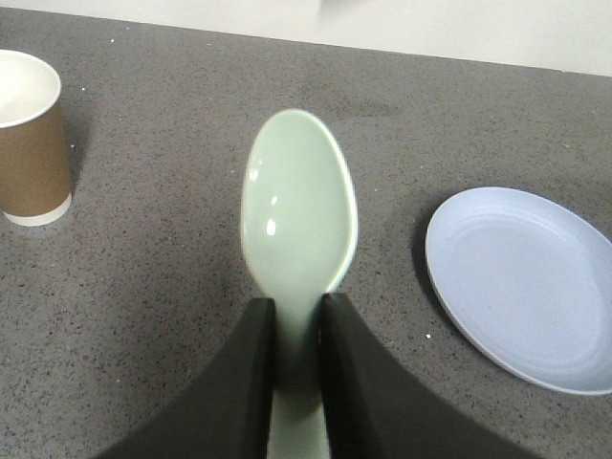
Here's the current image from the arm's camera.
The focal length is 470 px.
Depth to the small pale mint-green plastic spoon located at (298, 211), please.
A: 6.9 centimetres
B: 12.7 centimetres
Answer:
B
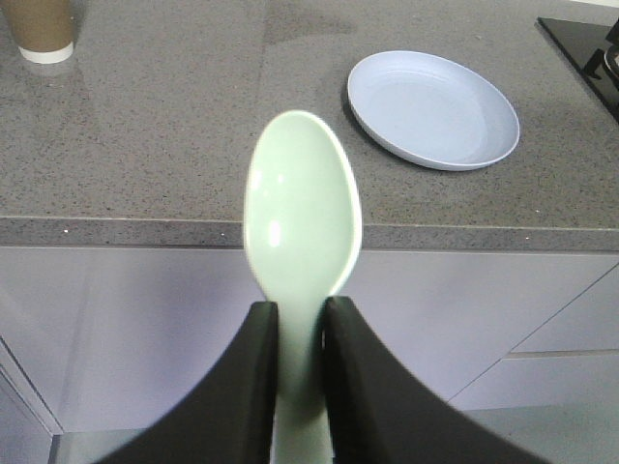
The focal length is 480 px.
Depth to the spot at pixel (208, 76), please.
A: 60.9 centimetres
B: 133.4 centimetres
Answer:
A
